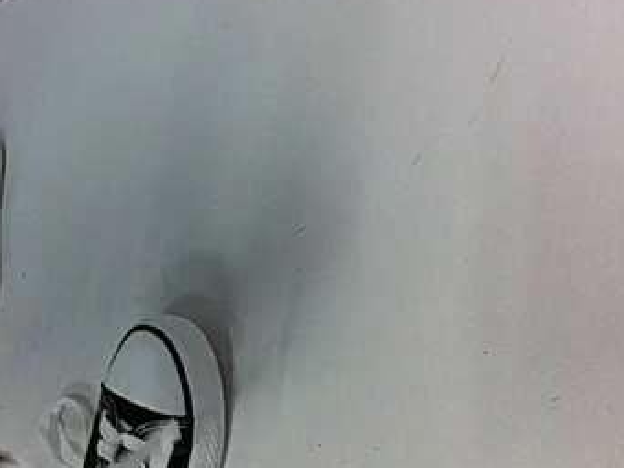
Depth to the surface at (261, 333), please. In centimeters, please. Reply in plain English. Depth: 37.0 cm.
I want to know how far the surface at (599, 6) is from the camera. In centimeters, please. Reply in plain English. Approximately 31.8 cm.
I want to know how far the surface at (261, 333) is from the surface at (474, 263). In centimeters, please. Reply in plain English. Estimated: 13.1 cm.
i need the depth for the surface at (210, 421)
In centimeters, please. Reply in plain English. About 34.6 cm from the camera.
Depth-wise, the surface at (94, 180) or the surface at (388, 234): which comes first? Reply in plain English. The surface at (388, 234), by the look of it.
